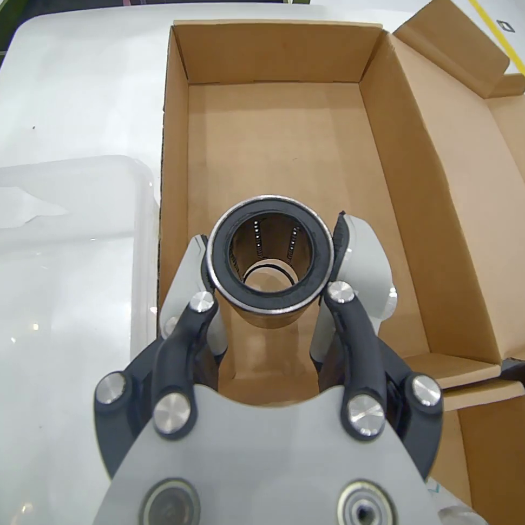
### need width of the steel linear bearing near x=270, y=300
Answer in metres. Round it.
~0.05 metres.

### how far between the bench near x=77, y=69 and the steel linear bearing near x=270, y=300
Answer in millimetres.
~380 millimetres.

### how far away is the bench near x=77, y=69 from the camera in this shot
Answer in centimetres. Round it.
~29 centimetres.

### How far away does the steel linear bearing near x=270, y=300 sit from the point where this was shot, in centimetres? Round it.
~10 centimetres.

